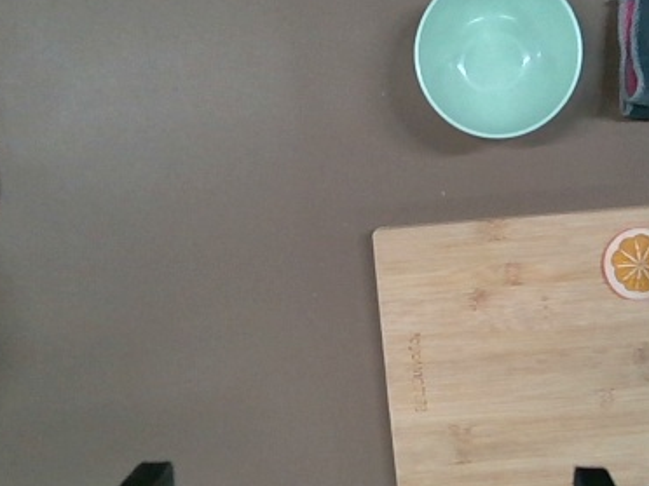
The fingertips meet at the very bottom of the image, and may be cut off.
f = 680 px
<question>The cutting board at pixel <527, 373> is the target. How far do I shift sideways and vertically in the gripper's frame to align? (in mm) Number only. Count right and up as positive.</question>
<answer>[99, -97]</answer>
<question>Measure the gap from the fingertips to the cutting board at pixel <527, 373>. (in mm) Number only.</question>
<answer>408</answer>
